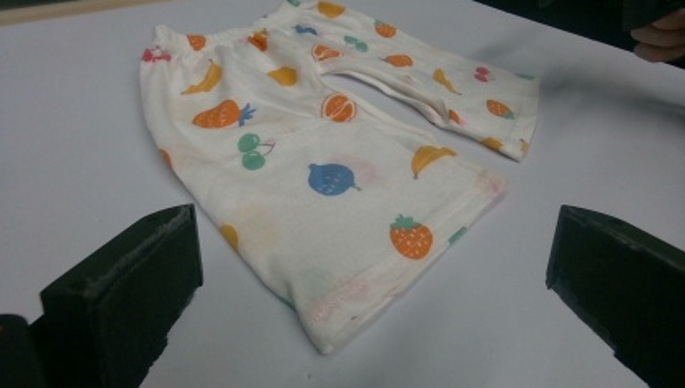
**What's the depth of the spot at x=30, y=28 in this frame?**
302 mm

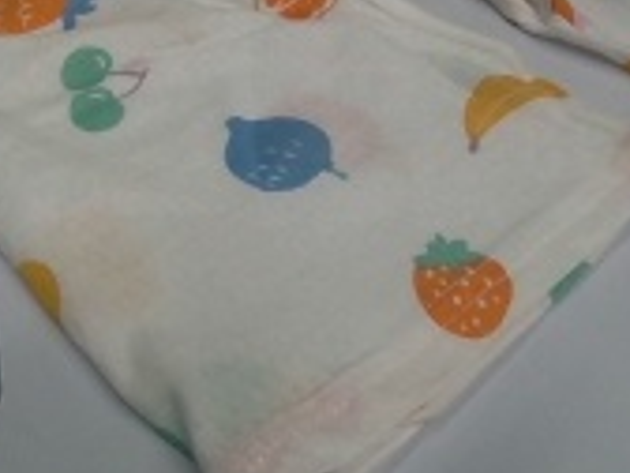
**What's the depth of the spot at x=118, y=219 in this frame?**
191 mm

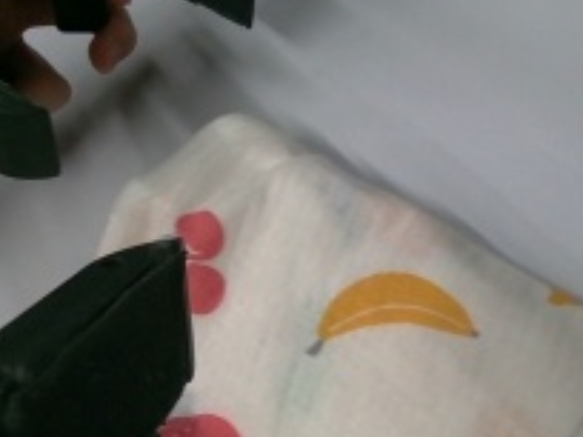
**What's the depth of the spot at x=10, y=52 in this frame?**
281 mm

